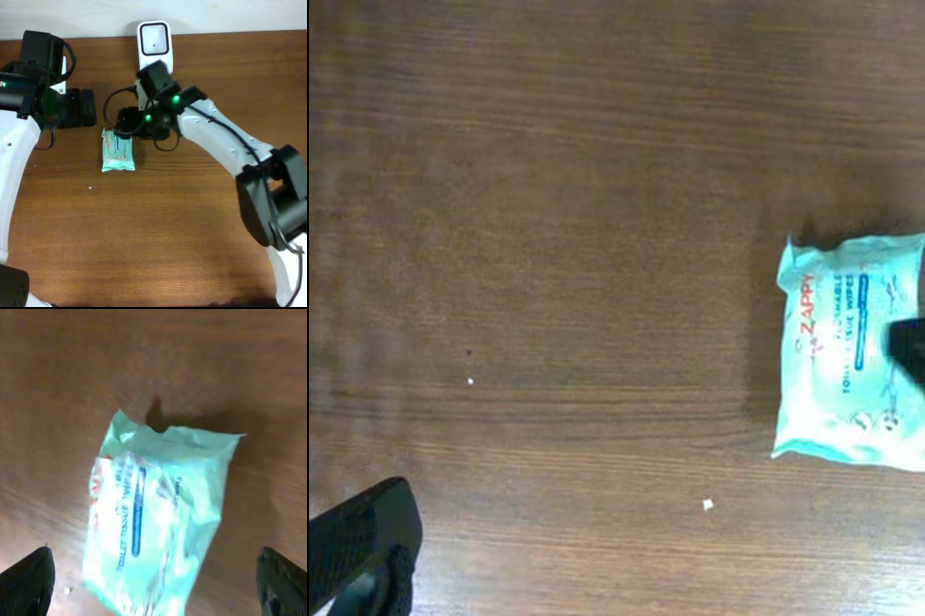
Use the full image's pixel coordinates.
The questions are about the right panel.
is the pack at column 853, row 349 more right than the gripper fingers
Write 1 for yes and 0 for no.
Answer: 1
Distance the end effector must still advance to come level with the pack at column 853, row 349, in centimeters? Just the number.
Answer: 17.2
